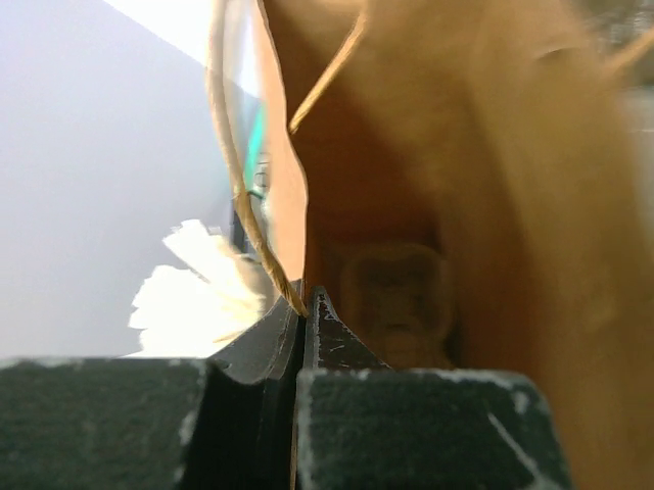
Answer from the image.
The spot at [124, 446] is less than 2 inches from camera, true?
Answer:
Yes.
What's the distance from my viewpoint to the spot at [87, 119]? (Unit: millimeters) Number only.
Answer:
560
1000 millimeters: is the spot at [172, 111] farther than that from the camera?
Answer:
No.
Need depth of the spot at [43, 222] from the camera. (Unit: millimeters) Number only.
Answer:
512
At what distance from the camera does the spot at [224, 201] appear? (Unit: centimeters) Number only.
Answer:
71.0
